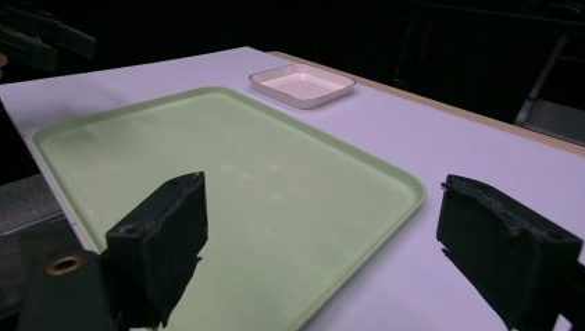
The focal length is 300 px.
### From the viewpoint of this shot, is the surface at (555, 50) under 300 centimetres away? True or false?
True.

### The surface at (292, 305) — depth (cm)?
I'd say 20.2 centimetres.

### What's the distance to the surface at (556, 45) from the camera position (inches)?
Somewhere near 54.6 inches.

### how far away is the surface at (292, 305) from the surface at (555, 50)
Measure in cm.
Roughly 181.9 centimetres.

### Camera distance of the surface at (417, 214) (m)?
It's roughly 0.285 metres from the lens.

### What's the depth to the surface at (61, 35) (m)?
Its depth is about 0.353 metres.

